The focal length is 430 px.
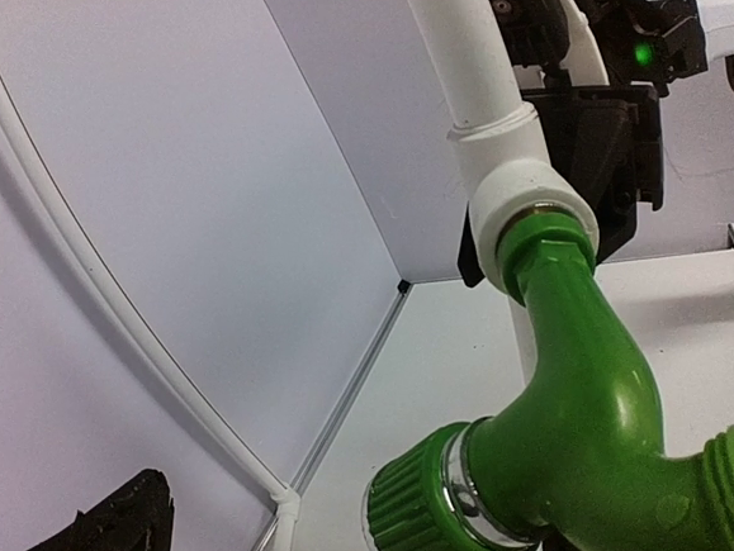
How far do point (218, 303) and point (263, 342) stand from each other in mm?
105

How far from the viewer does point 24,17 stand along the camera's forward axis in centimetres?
34.8

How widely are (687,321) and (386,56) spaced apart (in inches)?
27.09

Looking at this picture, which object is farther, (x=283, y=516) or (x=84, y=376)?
(x=283, y=516)

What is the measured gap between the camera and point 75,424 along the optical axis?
0.395 meters

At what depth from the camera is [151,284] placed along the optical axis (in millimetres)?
508

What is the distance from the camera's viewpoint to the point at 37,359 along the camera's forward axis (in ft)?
1.210

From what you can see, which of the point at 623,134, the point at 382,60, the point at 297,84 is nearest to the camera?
the point at 623,134

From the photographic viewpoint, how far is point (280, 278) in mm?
708

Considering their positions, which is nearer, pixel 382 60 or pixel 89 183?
pixel 89 183

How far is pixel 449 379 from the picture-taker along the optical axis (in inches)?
27.83

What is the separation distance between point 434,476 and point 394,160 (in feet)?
2.695

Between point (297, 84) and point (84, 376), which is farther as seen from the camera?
point (297, 84)

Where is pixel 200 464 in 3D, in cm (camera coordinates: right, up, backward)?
(-23.0, -26.3, -53.0)

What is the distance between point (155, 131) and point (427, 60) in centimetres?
47.1

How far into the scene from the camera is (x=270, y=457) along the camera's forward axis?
639mm

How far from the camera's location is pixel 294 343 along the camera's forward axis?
2.365ft

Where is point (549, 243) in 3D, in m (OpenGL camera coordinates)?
(0.049, 0.008, -0.108)

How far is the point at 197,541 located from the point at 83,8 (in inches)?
29.79

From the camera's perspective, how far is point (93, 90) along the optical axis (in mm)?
442

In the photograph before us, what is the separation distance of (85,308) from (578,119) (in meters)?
0.505

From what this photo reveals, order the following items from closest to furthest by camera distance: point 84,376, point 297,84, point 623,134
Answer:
point 623,134, point 84,376, point 297,84

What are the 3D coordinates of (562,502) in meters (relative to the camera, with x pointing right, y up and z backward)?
(0.034, -0.040, -0.063)
